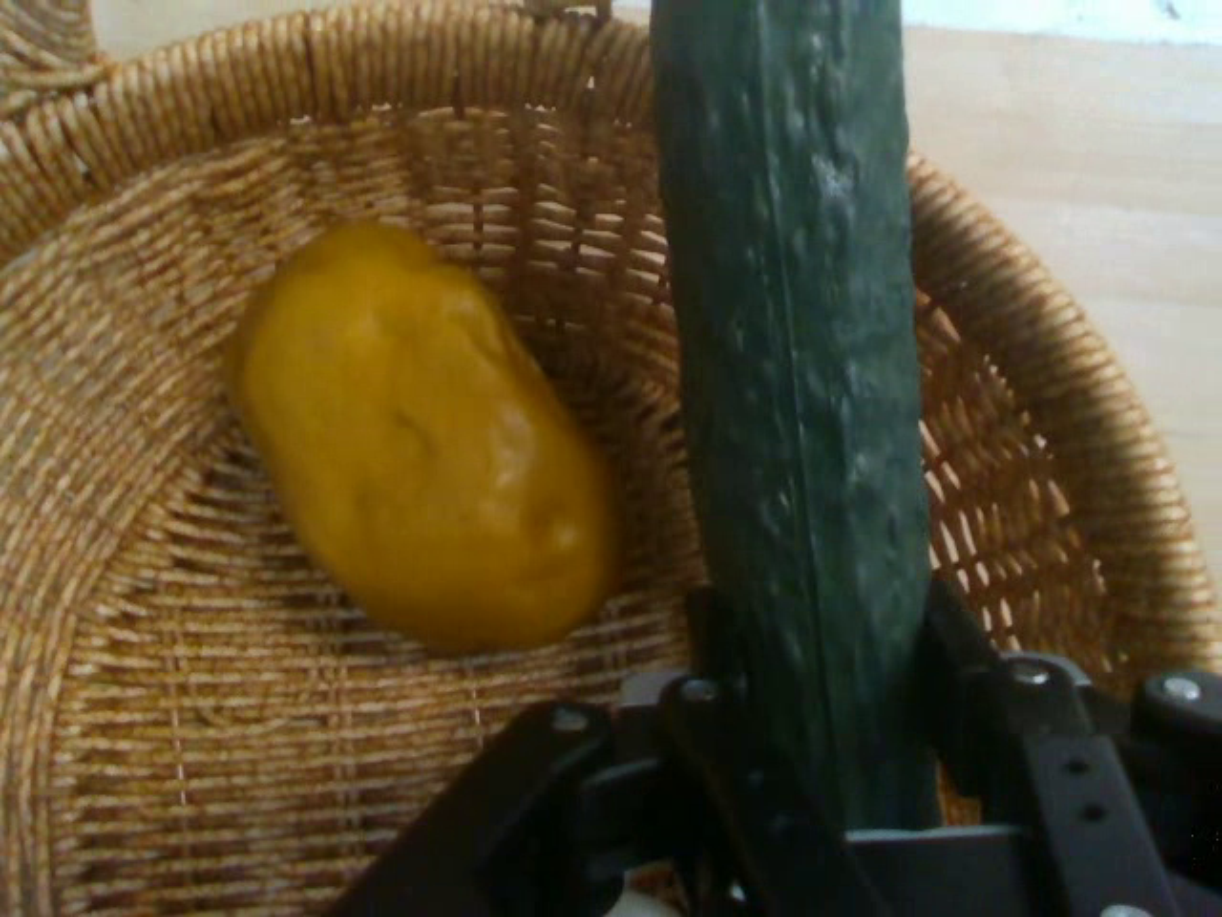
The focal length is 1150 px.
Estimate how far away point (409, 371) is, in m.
0.208
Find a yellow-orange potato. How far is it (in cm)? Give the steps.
Position in the image: (421, 461)
Edge pixels: (290, 260), (547, 644)
Size in pixels = sqrt((547 - 290)^2 + (644 - 260)^2) = 462 px
True size ≈ 8.7 cm
Distance from the camera = focal length * true size / size in pixels = 1150 * 8.7 / 462 = 21.7 cm
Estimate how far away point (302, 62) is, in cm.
21.0
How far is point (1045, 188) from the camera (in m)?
0.284
